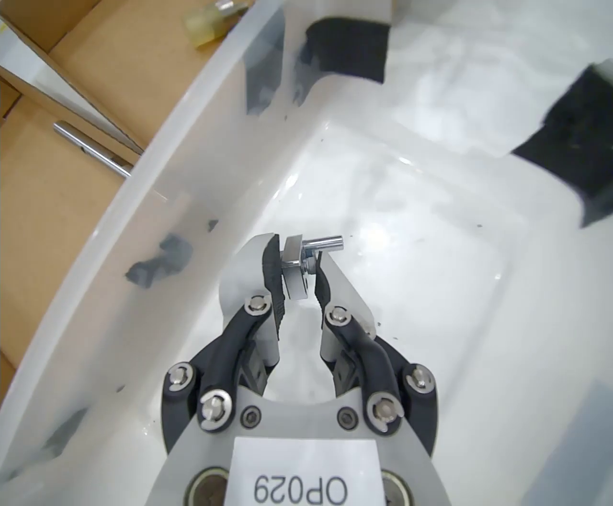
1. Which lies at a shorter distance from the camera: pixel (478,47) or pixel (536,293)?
Pixel (536,293)
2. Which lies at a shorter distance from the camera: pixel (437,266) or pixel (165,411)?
Pixel (165,411)
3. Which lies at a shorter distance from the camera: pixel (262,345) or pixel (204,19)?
Pixel (262,345)
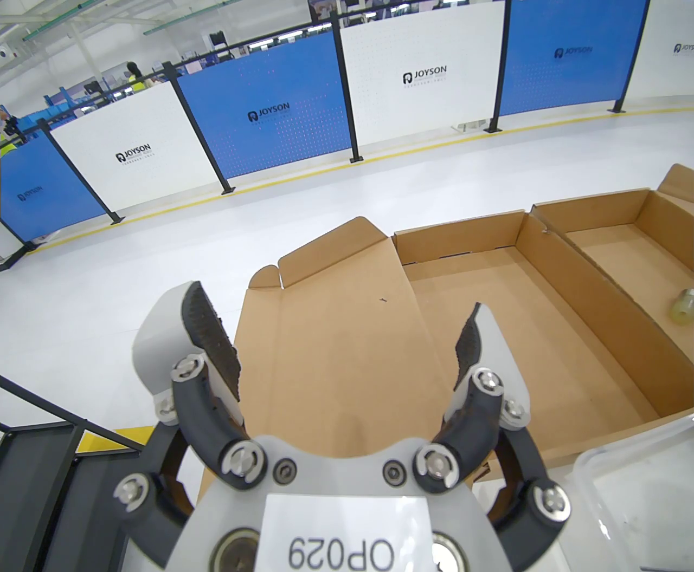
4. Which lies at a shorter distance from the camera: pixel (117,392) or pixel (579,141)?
Pixel (117,392)
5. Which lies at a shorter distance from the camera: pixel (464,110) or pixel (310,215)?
Pixel (310,215)
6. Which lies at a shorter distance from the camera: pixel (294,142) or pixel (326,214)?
Pixel (326,214)
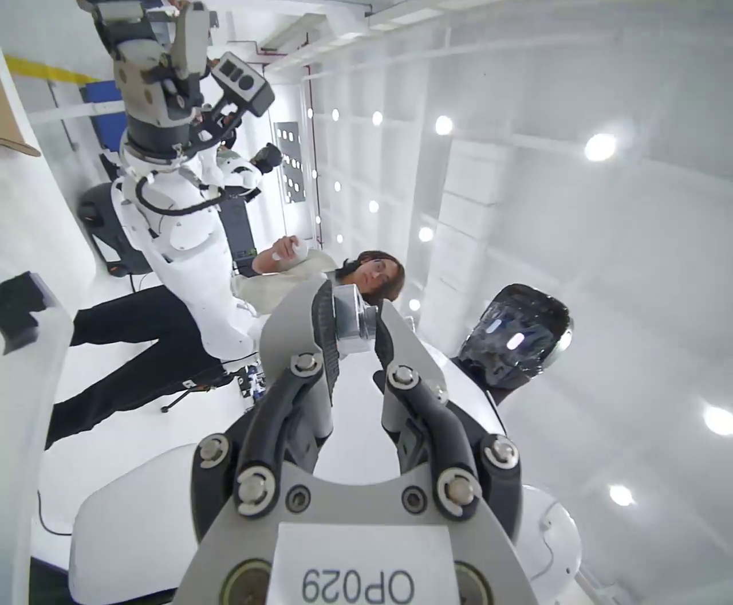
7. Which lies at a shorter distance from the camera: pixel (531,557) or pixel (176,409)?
Pixel (531,557)
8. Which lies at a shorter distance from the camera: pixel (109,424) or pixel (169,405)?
Pixel (109,424)
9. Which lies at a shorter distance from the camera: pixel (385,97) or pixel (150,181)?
Pixel (150,181)
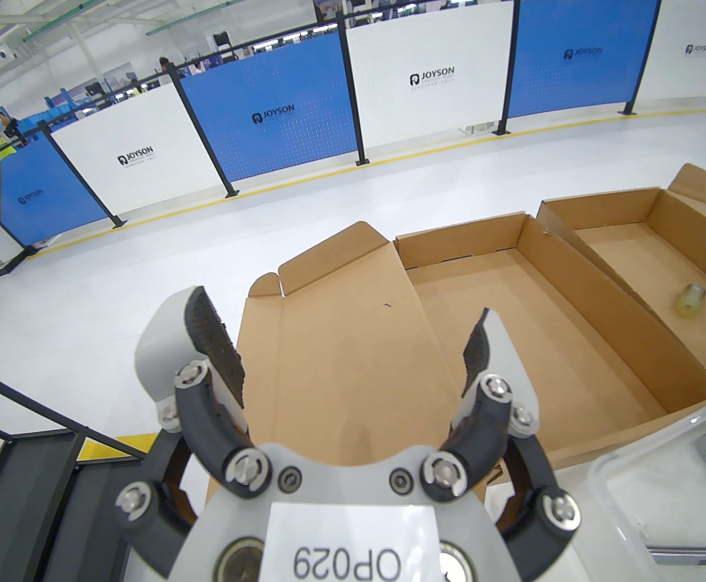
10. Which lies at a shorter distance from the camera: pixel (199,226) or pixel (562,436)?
Pixel (562,436)
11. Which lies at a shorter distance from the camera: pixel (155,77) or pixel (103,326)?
Pixel (103,326)
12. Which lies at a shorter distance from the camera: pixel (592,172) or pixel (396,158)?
Pixel (592,172)
